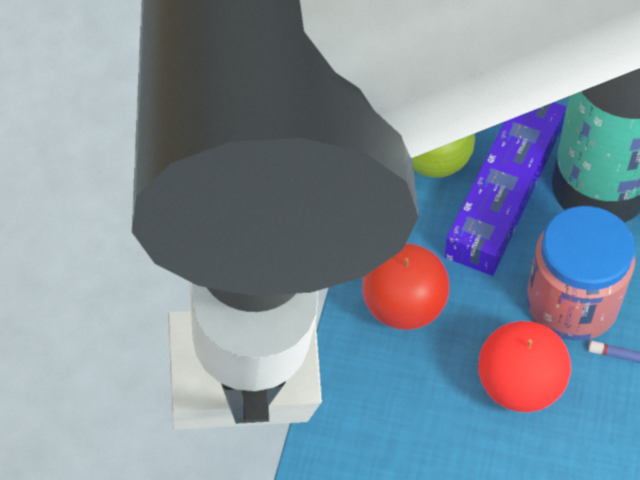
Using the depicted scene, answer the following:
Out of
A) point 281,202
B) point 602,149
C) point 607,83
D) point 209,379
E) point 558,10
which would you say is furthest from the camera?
point 602,149

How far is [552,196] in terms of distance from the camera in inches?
43.61

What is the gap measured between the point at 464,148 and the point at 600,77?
674 millimetres

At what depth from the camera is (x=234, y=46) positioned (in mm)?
407

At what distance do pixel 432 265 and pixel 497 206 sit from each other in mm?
101

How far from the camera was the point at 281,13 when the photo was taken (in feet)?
1.359

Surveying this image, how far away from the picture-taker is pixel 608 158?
100.6 centimetres

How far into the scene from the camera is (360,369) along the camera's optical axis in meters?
1.022

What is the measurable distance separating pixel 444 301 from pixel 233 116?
63.8cm

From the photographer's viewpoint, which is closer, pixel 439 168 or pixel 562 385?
pixel 562 385

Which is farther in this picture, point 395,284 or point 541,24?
point 395,284

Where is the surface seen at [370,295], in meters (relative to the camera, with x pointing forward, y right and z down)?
(1.005, 0.042, 0.046)

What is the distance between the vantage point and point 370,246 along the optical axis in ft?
1.451

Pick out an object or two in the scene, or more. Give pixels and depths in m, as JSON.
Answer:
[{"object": "box", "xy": [504, 188], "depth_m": 1.072}]

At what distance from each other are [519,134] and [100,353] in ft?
2.714

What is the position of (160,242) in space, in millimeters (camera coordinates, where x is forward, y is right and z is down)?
(433, -57, 1)

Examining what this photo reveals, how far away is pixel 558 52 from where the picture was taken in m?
0.395

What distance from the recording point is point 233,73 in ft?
1.314
